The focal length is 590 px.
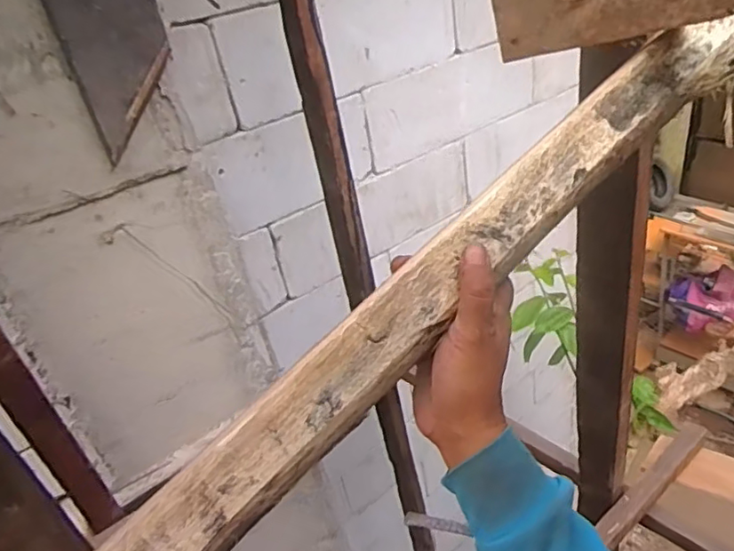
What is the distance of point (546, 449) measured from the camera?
3.431ft

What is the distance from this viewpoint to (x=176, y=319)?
3.876ft

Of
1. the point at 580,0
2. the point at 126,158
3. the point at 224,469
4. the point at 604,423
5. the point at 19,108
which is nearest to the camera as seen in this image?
the point at 224,469

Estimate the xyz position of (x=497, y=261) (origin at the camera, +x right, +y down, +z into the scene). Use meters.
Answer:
(0.089, -0.009, 0.391)

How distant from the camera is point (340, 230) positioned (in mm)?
1196

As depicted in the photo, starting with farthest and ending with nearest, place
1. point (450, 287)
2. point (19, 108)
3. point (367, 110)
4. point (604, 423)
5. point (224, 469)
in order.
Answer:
point (367, 110) > point (19, 108) > point (604, 423) > point (450, 287) > point (224, 469)

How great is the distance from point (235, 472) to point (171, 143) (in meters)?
0.867

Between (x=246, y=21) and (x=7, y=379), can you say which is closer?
(x=7, y=379)

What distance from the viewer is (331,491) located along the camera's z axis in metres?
1.613

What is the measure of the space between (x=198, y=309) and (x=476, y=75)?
887 millimetres

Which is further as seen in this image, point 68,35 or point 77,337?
point 77,337

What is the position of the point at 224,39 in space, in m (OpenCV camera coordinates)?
(-0.244, -0.411, 1.091)

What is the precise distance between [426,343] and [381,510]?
1494 mm

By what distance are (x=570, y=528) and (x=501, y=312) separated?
14.3 centimetres

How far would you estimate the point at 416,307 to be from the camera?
1.224 feet

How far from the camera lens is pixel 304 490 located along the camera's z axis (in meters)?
1.583

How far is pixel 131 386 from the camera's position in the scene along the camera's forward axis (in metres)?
1.156

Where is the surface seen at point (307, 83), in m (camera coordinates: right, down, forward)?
(-0.097, -0.329, 1.055)

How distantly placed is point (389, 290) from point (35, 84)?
2.600ft

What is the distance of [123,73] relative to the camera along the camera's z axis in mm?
979

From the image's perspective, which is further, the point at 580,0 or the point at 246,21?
the point at 246,21

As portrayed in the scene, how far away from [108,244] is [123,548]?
821 mm

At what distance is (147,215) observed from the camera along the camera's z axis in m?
1.095
